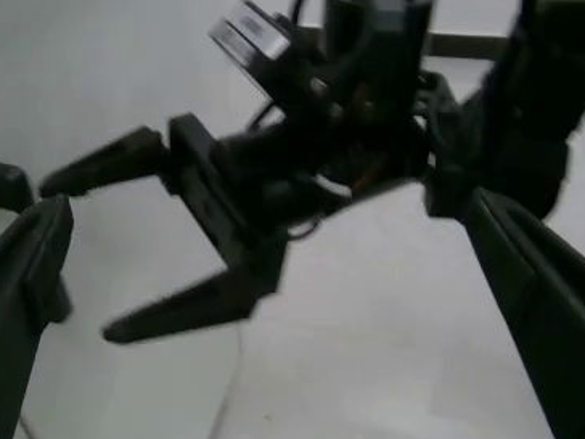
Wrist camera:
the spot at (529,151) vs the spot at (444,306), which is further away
spot at (444,306)
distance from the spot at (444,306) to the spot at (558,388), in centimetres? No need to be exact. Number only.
101
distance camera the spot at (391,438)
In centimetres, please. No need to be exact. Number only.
84
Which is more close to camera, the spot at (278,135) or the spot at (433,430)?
spot at (278,135)
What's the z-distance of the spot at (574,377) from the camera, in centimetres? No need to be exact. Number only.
9
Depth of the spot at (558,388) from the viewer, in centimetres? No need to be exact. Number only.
10
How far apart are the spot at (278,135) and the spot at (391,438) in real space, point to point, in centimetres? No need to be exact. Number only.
71
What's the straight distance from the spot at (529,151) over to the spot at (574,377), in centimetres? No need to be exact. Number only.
23
